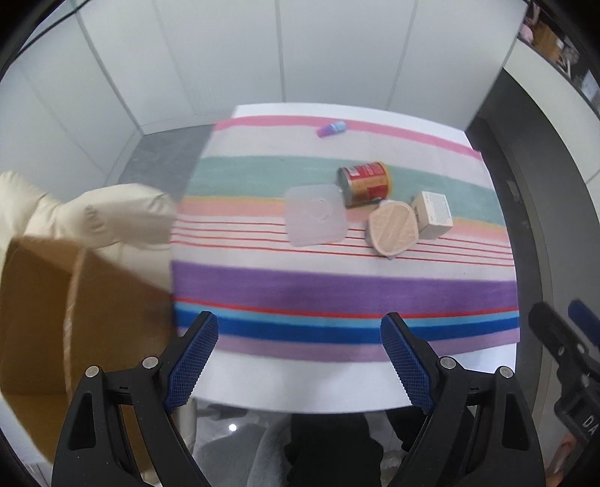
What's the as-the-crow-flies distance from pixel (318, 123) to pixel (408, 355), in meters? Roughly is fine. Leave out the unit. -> 0.42
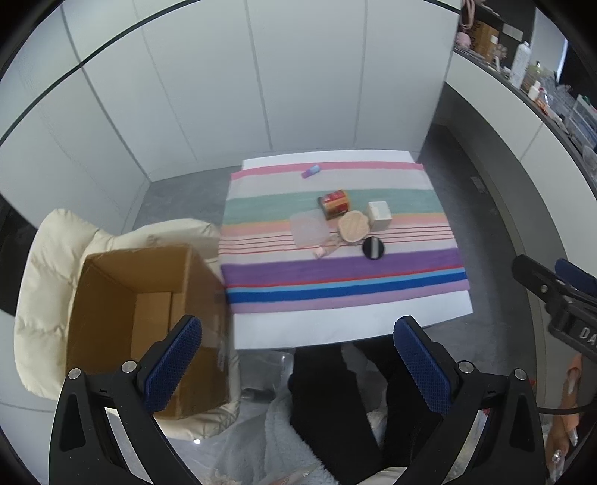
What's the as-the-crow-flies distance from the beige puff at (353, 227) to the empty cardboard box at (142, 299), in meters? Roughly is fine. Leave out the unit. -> 0.58
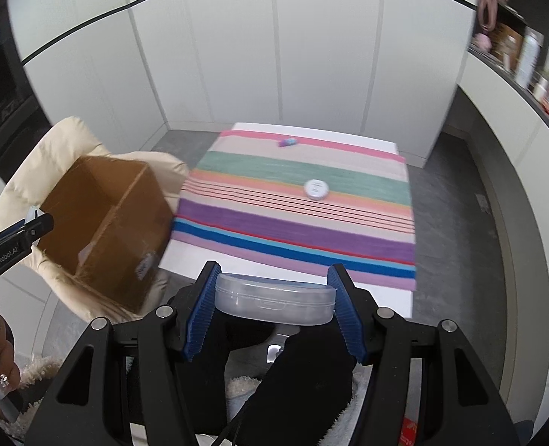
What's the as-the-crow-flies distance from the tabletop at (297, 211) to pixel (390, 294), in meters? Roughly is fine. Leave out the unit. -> 0.28
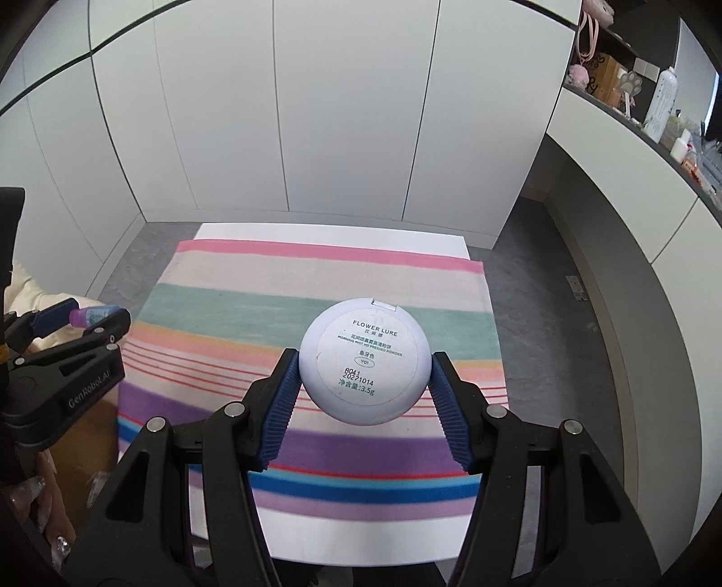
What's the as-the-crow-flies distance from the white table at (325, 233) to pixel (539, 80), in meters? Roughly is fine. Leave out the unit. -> 0.83
